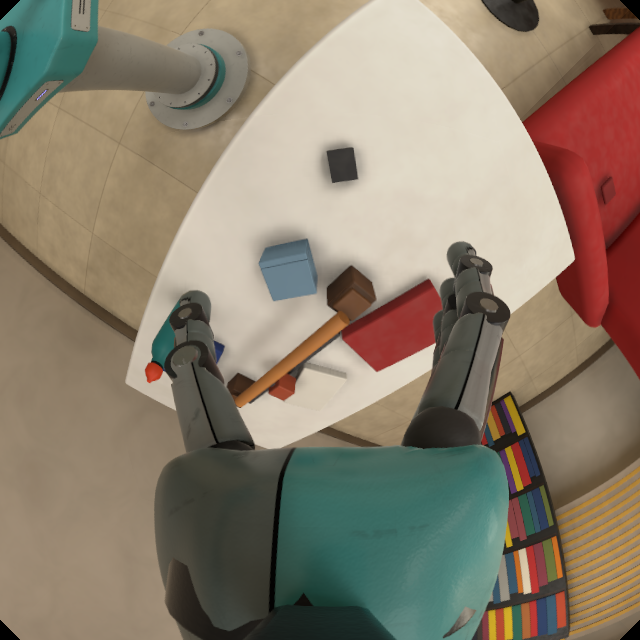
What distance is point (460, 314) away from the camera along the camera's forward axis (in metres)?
0.08

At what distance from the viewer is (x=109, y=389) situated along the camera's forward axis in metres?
1.26

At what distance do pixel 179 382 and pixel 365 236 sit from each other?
0.42 m

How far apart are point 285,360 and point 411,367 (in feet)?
1.15

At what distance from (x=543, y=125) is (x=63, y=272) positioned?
2.67 metres

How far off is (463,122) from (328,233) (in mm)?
307

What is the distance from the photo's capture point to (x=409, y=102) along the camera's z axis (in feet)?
0.94

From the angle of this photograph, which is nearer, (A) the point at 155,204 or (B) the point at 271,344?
(B) the point at 271,344

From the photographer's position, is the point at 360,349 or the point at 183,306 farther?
the point at 360,349

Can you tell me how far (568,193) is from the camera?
1.107 ft

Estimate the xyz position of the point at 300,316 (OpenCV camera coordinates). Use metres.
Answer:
(-0.041, -0.007, 0.560)

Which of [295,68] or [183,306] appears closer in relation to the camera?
[183,306]

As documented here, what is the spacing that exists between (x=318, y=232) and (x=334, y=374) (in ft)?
1.20

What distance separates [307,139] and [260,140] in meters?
0.07

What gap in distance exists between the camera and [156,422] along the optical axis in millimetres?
1387

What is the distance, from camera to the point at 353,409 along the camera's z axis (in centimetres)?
80.8

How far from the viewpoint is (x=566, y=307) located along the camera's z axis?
4.666 feet

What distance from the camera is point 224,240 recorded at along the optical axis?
44.5 centimetres

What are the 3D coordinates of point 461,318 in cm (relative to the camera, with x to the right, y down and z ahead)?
(3.9, 0.0, 6.6)

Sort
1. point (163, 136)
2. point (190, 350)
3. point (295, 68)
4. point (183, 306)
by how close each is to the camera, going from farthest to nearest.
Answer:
point (163, 136), point (295, 68), point (183, 306), point (190, 350)

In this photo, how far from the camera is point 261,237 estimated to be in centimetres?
44.3

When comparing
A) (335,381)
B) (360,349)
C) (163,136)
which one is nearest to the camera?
(360,349)

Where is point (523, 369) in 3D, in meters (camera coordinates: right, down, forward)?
(1.868, 0.454, 1.894)
